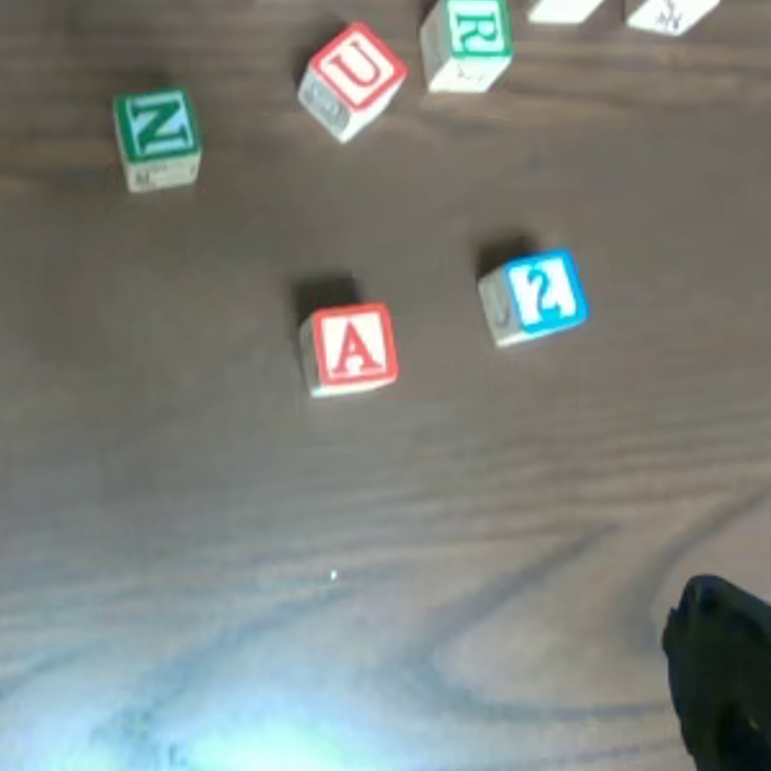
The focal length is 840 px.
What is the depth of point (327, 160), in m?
0.36
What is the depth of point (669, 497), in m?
0.36
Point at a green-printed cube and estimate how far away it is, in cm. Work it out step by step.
Position in the image: (158, 134)
Edge pixels: (152, 94), (166, 185)
Span in pixels = √((166 - 152)² + (185 - 94)²) = 92 px
Real span ≈ 3.6 cm
Depth = focal length × real span / span in pixels = 840 × 3.6 / 92 = 32.9 cm
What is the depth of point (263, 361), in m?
0.34
